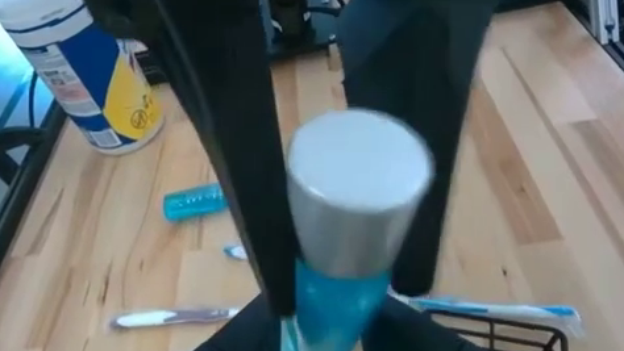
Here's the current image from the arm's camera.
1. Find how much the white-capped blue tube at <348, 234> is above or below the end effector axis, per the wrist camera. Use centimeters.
Offset is 3.2 centimetres up.
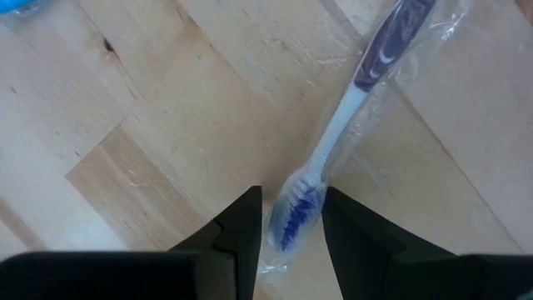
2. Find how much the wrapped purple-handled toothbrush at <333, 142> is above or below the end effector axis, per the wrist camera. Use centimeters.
Offset is 2.3 centimetres up.
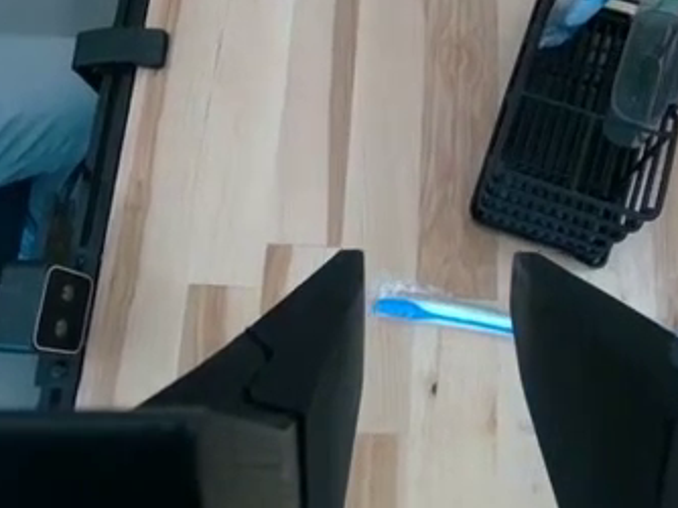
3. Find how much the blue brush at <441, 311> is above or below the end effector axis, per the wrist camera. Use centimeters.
Offset is 15.0 centimetres down.
